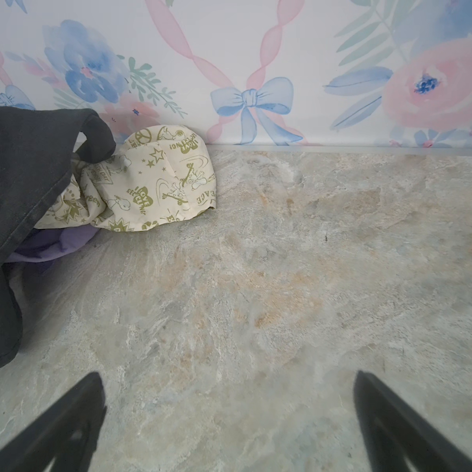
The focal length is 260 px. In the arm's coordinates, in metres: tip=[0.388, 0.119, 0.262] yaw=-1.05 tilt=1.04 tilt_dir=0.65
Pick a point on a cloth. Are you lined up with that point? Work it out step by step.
Cloth: at (148, 187)
Where the gripper would land, going straight down: (273, 404)
Gap right in the picture ≈ -0.180 m
Gap up in the picture ≈ 0.295 m
Picture right, in the arm's axes = (cos(yaw), sin(yaw)) = (cos(-1.05), sin(-1.05)) = (0.498, -0.867)
Picture up, in the arm's axes = (-sin(yaw), cos(yaw)) = (0.867, 0.498)
Move = gap right × picture right + gap up × picture up = -0.180 × (0.498, -0.867) + 0.295 × (0.867, 0.498) = (0.166, 0.303) m
New position = tip + move = (0.388, 0.119) + (0.166, 0.303) = (0.554, 0.422) m
Length of the move = √(0.166² + 0.303²) = 0.345 m
Lined up (within 0.02 m)? 0.345 ≥ 0.02, so no
